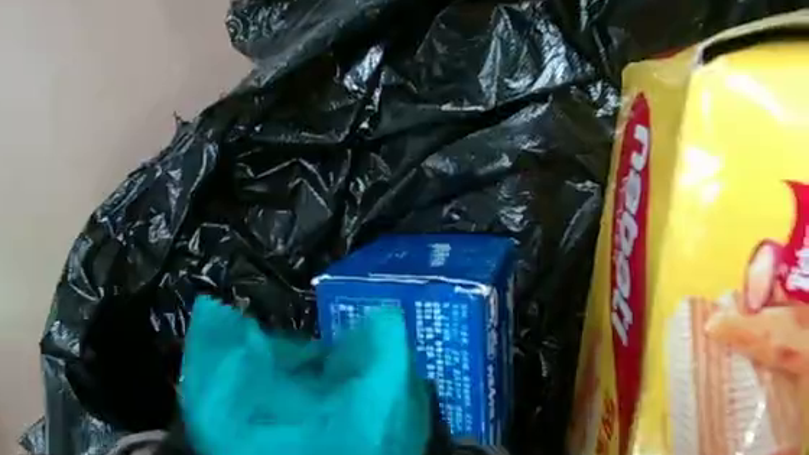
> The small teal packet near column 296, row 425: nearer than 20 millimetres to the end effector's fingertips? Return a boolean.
false
